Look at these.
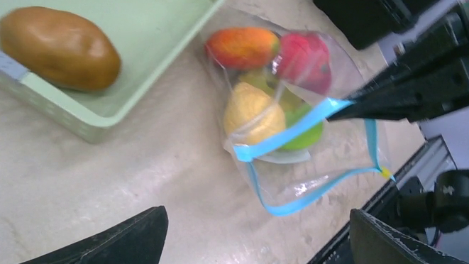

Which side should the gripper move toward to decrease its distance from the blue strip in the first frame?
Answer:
right
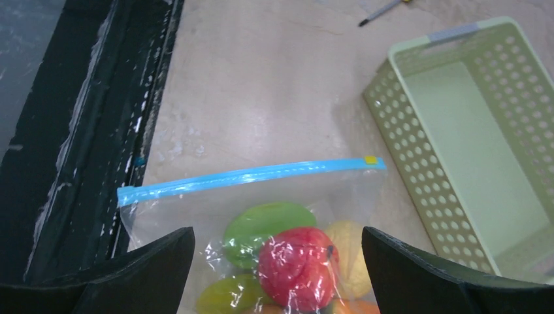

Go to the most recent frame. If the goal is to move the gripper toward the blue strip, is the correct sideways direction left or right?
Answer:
left
